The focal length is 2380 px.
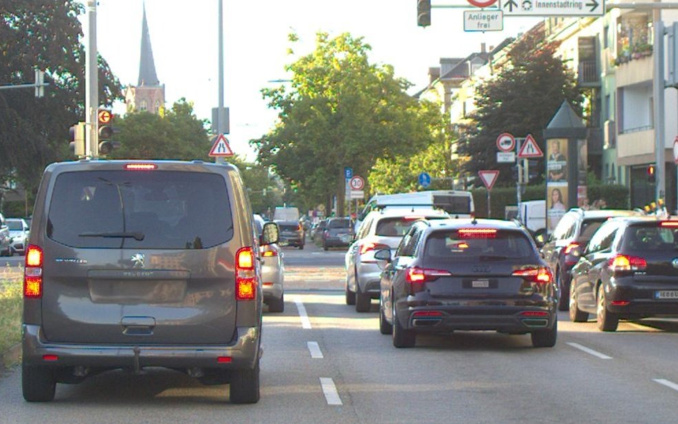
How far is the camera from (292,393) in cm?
1971

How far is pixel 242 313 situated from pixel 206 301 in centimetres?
30

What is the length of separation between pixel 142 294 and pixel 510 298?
853 centimetres

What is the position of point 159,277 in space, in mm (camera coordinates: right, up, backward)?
(-1337, -484, -17639)

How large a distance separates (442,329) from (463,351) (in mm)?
430

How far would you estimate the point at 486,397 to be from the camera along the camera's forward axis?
19514 millimetres

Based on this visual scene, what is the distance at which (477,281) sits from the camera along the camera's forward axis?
2533cm

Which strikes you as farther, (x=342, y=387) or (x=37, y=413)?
(x=342, y=387)

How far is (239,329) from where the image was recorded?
17676 mm

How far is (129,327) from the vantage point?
17.7m

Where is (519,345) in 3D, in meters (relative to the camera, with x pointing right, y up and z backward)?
(2.04, -1.49, -26.96)

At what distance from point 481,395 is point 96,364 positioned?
11.9ft

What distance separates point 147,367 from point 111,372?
0.73 metres

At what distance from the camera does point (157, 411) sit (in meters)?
17.8

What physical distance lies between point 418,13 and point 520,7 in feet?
6.19

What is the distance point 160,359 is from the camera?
684 inches

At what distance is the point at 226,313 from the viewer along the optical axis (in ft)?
58.0

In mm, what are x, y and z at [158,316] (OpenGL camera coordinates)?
(-1347, -772, -17666)

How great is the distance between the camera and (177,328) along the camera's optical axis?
58.0 feet
